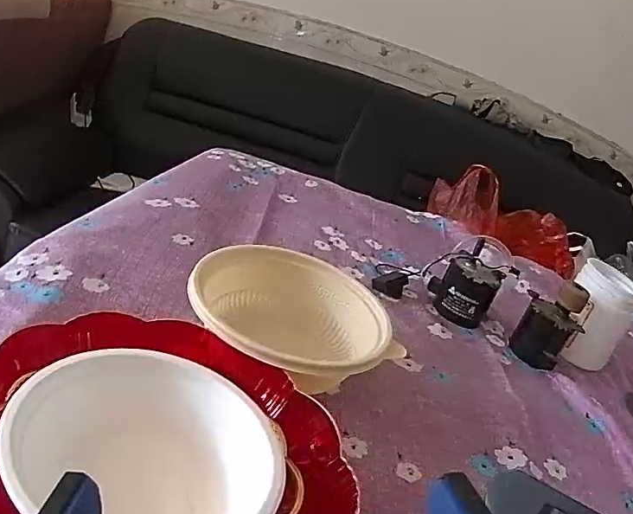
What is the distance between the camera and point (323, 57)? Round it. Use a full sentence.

The distance between the lens and point (323, 57) is 175 cm.

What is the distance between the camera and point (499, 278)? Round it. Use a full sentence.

The distance from the camera to point (499, 278) comes out to 55 cm.

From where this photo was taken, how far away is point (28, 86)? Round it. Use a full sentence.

Point (28, 86) appears at a camera distance of 139 cm.

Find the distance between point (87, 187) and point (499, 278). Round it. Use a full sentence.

From point (87, 187) to point (499, 278) it is 122 cm.

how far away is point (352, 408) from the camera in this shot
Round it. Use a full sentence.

From the viewpoint of this photo, point (352, 408) is 37 cm away.

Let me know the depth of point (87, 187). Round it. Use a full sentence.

The depth at point (87, 187) is 141 cm.

